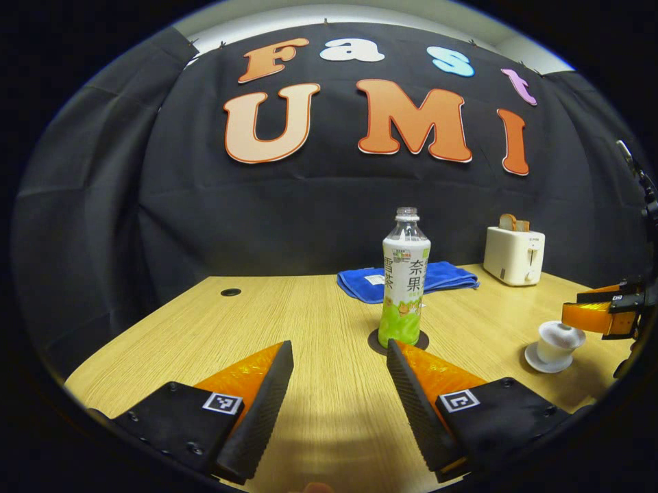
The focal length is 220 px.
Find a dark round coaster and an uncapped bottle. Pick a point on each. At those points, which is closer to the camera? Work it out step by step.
Dark round coaster: pixel (374, 342), depth ≈ 30.7 cm
Uncapped bottle: pixel (406, 279), depth ≈ 25.4 cm
Comparison: 25.4 < 30.7
Closer: uncapped bottle
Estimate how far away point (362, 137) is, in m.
0.528
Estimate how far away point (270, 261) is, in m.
0.605
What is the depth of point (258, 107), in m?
0.489
